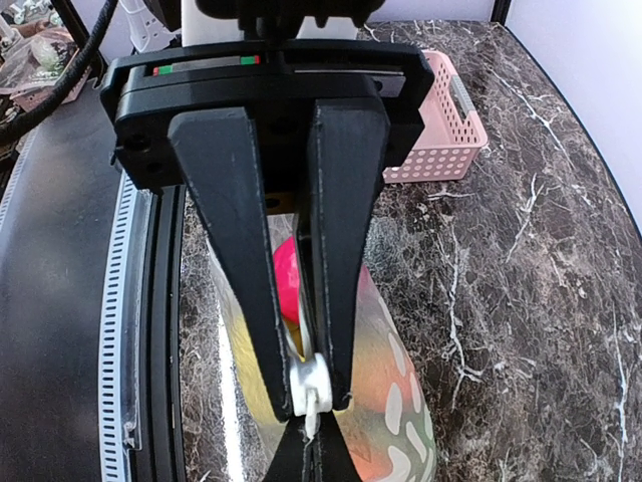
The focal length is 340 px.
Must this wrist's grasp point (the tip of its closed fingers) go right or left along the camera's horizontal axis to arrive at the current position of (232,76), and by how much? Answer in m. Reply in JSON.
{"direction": "left", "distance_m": 0.020}

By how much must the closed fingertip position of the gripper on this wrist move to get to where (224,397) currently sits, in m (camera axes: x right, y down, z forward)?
(-0.101, 0.126, 0.266)

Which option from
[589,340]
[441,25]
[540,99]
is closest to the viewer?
[589,340]

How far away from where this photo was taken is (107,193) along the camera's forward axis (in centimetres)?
50.6

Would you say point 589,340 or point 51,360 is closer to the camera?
point 589,340

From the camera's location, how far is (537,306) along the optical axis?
36.3 centimetres

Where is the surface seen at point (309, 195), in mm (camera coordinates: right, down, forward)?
(-1, -12, 86)

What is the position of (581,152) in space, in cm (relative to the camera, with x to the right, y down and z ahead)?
(46.8, -15.5, 45.5)

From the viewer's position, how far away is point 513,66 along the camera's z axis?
55.7 cm

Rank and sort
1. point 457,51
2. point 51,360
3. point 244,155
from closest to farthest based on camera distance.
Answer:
1. point 244,155
2. point 51,360
3. point 457,51

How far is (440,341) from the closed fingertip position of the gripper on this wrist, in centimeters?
31.4

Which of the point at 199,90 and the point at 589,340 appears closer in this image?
the point at 199,90

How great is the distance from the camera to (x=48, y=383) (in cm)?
37.4

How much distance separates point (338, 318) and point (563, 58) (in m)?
0.767

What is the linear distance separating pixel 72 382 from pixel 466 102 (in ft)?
2.188

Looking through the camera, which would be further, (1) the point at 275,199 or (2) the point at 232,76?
(1) the point at 275,199

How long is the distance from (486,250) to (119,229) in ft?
1.717

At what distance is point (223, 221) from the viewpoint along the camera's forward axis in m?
0.075

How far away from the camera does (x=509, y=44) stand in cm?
59.2

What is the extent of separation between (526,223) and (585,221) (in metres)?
0.114

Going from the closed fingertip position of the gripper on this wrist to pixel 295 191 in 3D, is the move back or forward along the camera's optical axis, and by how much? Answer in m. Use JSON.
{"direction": "forward", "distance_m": 0.026}

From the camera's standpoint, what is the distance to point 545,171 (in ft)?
1.461

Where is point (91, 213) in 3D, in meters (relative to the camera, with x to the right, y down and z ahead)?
(-0.367, -0.047, 0.493)

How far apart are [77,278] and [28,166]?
15.22 inches

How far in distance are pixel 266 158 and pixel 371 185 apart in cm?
3.6

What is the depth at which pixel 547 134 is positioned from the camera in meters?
0.476

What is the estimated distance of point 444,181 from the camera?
453 millimetres
